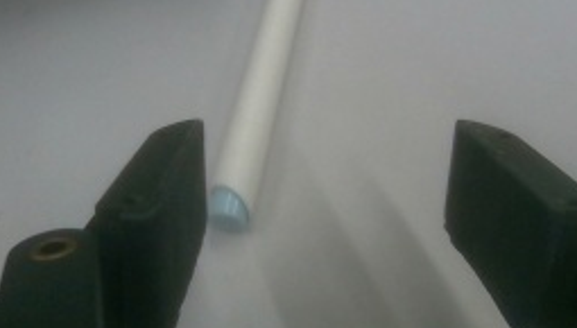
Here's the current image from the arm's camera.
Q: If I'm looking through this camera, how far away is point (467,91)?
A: about 152 millimetres
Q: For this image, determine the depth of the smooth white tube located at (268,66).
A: about 152 millimetres
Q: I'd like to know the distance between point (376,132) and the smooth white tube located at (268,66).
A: about 39 millimetres
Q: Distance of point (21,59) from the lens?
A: about 179 millimetres
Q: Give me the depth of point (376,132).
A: about 147 millimetres
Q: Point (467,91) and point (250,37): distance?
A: about 76 millimetres
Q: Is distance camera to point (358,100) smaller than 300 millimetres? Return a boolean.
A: true
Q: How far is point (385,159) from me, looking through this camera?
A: about 142 millimetres
